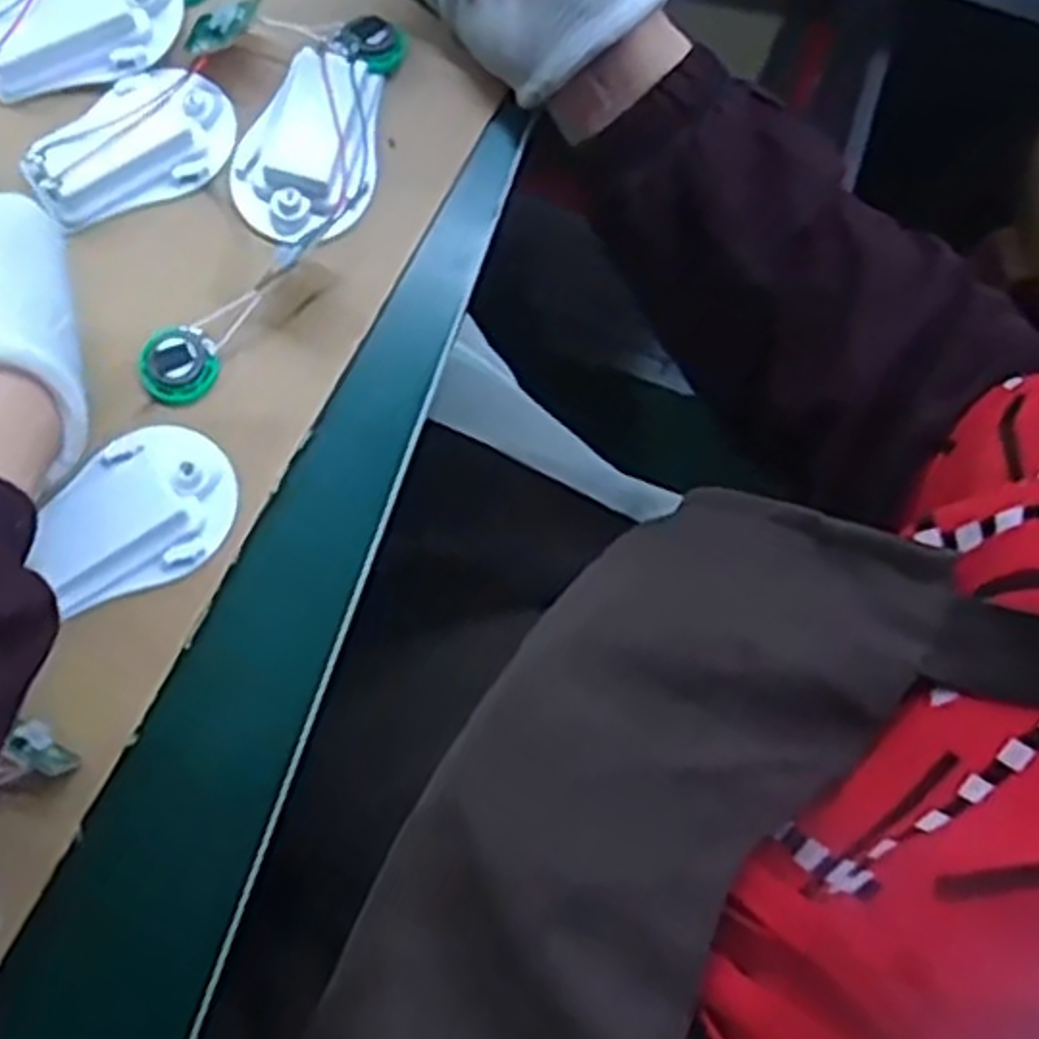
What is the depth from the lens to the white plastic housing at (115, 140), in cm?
43.5
